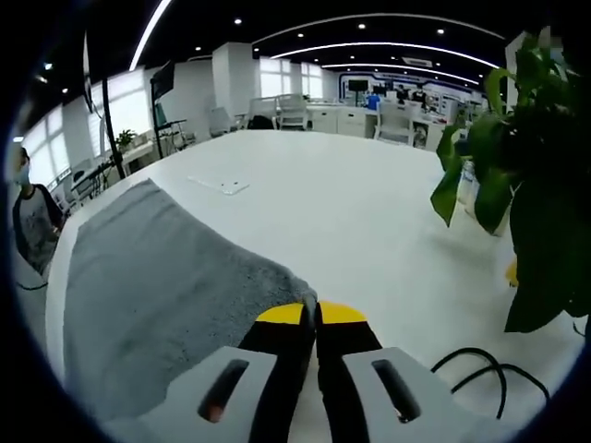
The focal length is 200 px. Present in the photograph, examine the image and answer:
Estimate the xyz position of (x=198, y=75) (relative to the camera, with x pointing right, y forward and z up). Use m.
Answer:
(-2.691, 3.365, 3.553)

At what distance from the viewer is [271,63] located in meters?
4.576

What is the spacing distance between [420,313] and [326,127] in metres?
2.681

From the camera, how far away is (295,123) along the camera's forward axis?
8.785 feet

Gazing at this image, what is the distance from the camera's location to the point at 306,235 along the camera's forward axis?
0.269 m

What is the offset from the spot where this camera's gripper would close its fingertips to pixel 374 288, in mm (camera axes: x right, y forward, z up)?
(63, 62, -22)

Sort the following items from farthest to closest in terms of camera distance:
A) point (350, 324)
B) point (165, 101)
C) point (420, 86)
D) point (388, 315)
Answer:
point (420, 86)
point (165, 101)
point (388, 315)
point (350, 324)

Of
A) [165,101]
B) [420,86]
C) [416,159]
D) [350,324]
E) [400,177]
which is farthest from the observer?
[420,86]

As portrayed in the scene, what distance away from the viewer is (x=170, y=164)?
0.664m

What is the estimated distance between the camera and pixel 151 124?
2.937m

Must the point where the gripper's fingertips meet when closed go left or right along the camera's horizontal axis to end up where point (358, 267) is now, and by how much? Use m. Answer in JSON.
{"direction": "right", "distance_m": 0.052}

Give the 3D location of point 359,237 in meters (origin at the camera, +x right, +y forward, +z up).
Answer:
(0.075, 0.259, -0.030)

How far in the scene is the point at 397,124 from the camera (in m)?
1.990

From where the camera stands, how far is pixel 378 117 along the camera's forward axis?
210.4 cm

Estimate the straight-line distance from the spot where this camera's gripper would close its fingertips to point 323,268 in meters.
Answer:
0.093

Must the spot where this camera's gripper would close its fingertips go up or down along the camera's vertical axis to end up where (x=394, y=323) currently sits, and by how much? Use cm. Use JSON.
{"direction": "down", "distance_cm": 4.8}

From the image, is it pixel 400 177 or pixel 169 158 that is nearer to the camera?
pixel 400 177

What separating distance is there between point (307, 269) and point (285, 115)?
2.964 metres

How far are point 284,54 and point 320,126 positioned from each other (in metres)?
4.287

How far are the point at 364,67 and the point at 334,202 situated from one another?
24.952 ft

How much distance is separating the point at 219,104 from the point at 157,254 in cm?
466.5

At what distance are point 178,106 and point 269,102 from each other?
2685mm

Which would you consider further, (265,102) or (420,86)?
(420,86)

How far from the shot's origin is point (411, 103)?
2184mm

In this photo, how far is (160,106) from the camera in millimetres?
1315

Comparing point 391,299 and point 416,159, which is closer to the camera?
point 391,299

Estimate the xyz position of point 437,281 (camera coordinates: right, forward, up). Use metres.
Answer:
(0.156, 0.181, -0.078)
